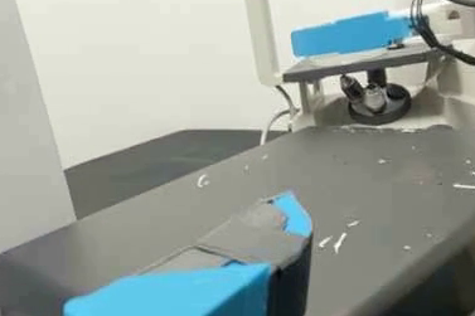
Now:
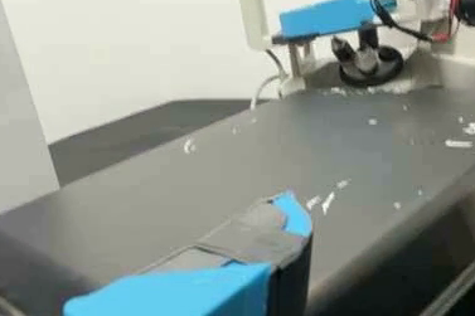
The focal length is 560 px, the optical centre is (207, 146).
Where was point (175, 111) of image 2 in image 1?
[185, 141]
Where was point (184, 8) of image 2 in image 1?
[196, 41]
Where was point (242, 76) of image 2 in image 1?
[253, 107]
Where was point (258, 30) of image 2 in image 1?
[269, 67]
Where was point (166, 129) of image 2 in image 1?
[177, 159]
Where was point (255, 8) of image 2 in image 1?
[266, 45]
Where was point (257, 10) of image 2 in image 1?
[268, 48]
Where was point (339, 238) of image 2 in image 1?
[350, 278]
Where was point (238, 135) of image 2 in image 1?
[250, 171]
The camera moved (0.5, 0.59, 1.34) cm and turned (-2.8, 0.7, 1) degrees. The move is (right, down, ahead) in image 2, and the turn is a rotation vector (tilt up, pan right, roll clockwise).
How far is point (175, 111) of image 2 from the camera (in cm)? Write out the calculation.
Same point in image 1: (185, 141)
Lens distortion: small
With the camera's turn undone = (185, 141) rotated by (2.8, -0.7, -1) degrees = (178, 114)
Shift in x = 178 - 175 = 3 px, too small to triangulate
Estimated depth: about 130.3 cm
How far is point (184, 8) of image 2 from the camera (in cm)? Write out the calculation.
Same point in image 1: (196, 41)
Lens distortion: small
With the camera's turn undone = (196, 41) rotated by (2.8, -0.7, -1) degrees = (187, 13)
Shift in y = 13 - 8 = 5 px, too small to triangulate
Estimated depth: about 132.8 cm
